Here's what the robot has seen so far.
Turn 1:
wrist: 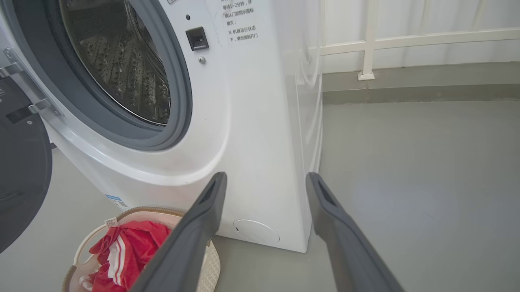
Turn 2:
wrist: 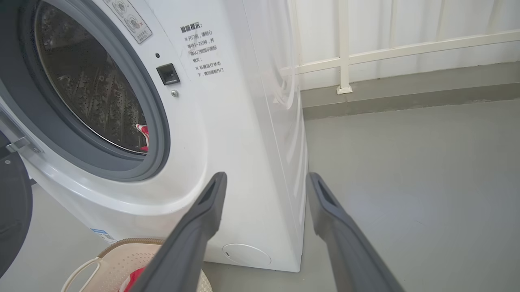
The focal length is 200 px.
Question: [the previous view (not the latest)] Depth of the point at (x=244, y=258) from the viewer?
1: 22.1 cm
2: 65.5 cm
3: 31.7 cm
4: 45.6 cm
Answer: 4

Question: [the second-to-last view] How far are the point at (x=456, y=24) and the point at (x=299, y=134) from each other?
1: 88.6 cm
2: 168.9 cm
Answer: 1

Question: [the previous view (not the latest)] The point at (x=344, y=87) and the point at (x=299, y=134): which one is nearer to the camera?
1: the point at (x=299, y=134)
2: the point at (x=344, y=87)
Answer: 1

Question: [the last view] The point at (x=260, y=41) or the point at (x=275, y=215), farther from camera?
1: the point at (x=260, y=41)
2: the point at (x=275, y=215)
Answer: 2

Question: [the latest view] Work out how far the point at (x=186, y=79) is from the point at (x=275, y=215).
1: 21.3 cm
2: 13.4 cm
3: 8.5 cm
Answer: 1

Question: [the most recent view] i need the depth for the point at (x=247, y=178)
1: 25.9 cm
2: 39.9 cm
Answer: 1

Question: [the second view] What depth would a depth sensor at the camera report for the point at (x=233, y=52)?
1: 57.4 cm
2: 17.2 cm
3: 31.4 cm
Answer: 2

